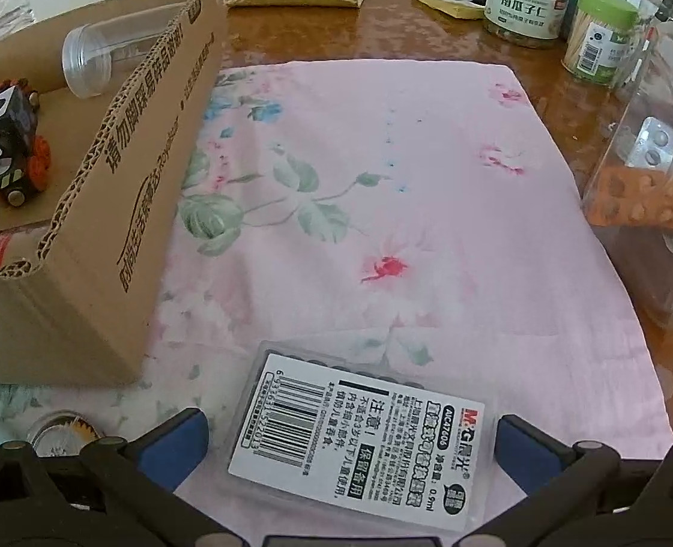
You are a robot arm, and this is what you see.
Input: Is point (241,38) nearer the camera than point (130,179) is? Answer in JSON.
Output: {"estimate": false}
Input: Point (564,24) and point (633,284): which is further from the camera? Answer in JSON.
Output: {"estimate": "point (564,24)"}
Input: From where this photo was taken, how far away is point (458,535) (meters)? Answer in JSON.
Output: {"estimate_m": 0.123}
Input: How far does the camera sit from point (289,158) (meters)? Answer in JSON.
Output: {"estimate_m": 0.229}
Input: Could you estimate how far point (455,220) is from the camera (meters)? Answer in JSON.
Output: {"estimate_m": 0.202}
